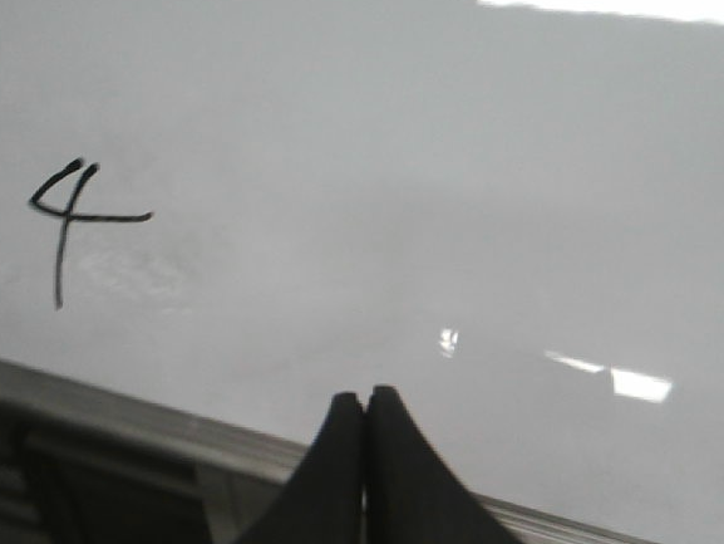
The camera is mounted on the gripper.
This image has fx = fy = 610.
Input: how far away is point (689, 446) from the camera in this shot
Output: 0.240 m
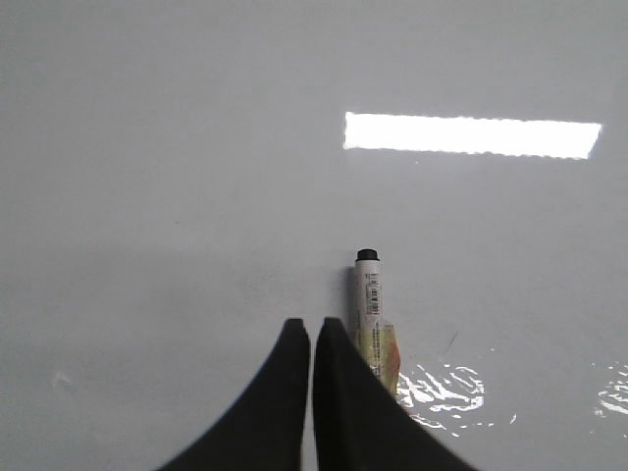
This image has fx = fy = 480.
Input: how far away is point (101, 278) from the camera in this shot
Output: 0.317 m
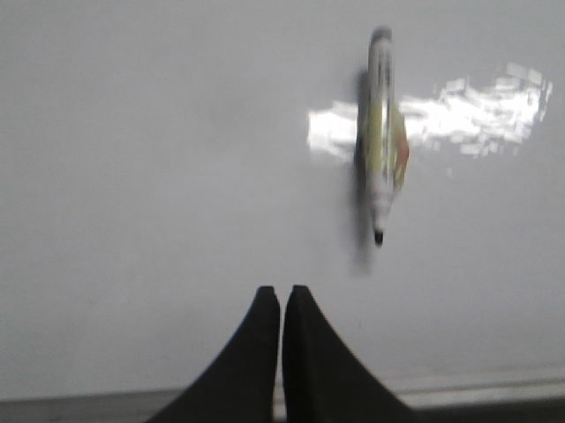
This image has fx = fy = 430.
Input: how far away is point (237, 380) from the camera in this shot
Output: 0.072 m
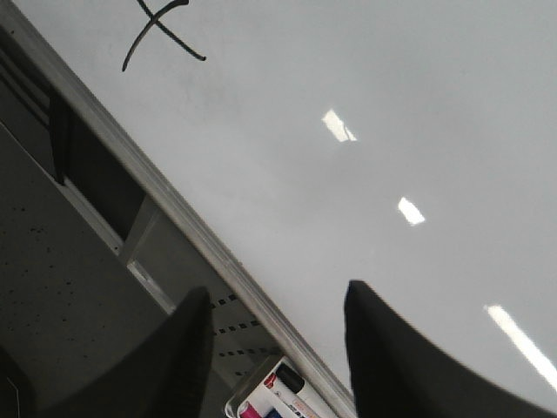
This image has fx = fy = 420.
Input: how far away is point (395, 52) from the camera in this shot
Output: 0.268 m
